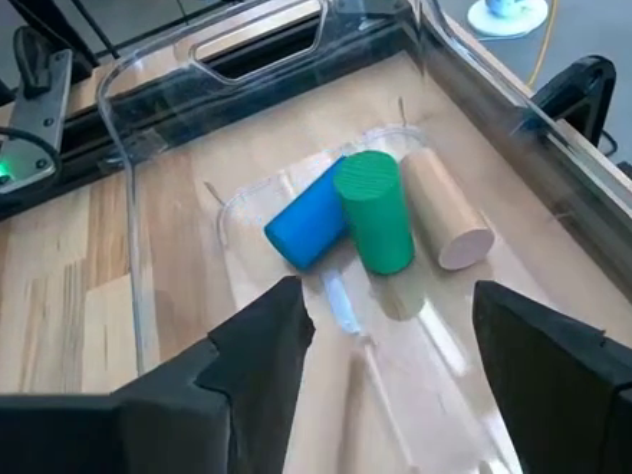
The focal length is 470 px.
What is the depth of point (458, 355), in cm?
21.3
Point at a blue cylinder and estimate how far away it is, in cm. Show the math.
Position in the image: (309, 223)
Edge pixels: (300, 192), (342, 238)
Size in pixels = sqrt((342 - 300)^2 + (238 - 192)^2) = 62 px
Physical size ≈ 3.4 cm
Depth = focal length * physical size / size in pixels = 470 * 3.4 / 62 = 25.8 cm
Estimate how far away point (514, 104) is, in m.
0.27
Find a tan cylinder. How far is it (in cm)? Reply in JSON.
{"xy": [443, 216], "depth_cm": 22.3}
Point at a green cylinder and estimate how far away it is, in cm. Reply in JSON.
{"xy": [378, 213], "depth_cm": 20.5}
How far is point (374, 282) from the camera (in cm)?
24.6
